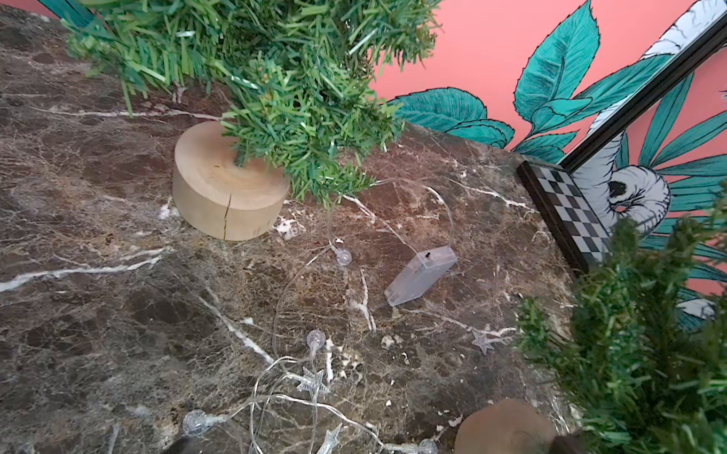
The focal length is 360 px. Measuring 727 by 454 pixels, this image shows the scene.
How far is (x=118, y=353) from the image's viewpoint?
0.264m

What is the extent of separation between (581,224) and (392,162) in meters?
0.399

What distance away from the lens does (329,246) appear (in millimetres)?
410

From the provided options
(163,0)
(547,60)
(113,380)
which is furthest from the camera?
(547,60)

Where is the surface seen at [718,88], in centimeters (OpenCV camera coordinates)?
(67.1, -24.3, 68.2)

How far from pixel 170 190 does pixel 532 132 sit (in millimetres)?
741

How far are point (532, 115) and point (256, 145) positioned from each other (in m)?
0.716

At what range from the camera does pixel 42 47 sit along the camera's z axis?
38.9cm

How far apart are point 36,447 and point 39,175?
0.207 metres

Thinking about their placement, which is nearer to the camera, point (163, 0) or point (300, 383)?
point (163, 0)

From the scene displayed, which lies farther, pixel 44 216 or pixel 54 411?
pixel 44 216

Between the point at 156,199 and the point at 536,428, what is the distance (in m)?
0.394

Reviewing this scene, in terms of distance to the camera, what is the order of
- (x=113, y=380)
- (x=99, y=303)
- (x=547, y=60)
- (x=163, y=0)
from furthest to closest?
(x=547, y=60) > (x=99, y=303) > (x=113, y=380) > (x=163, y=0)

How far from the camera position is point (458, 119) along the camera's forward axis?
0.728 metres

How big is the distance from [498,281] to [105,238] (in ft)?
1.536

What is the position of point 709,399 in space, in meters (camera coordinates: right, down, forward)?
(0.157, 0.073, 0.155)

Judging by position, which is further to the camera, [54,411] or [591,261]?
[591,261]

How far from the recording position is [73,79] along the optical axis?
38.6cm

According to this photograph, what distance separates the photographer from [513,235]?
0.600 m

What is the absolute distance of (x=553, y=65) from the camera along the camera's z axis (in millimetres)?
683

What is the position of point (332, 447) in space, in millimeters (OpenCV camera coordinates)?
(-26, 173, 290)

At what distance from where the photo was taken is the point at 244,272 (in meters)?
0.348

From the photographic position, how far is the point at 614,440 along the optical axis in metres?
0.179
